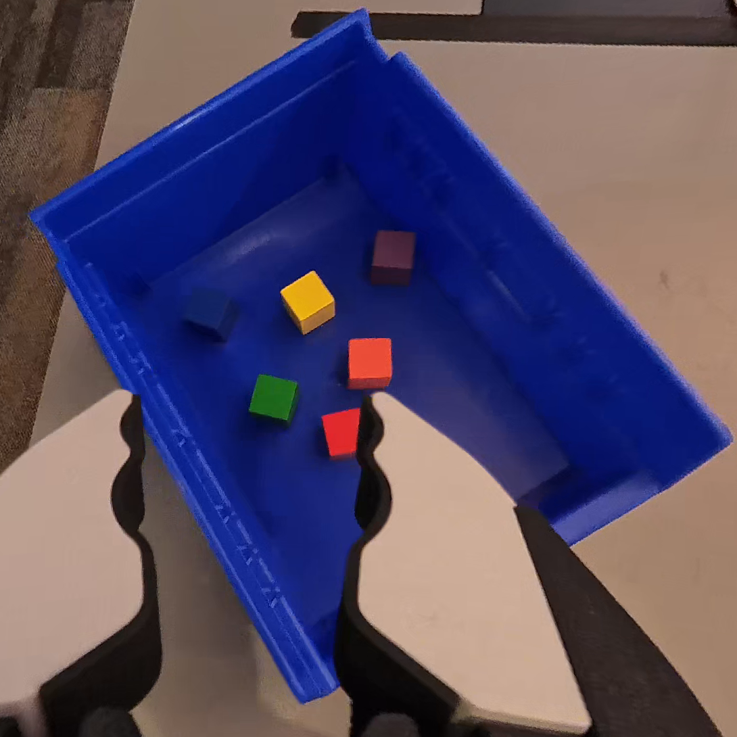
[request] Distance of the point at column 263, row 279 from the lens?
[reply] Its depth is about 0.379 meters.
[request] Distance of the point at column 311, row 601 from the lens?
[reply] Its depth is about 0.317 meters.
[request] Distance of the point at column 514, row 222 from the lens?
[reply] Its depth is about 0.303 meters.
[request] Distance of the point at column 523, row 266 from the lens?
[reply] Its depth is about 0.311 meters.
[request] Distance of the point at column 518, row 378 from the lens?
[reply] Its depth is about 0.362 meters.
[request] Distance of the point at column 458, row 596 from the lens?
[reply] Its depth is about 0.077 meters.
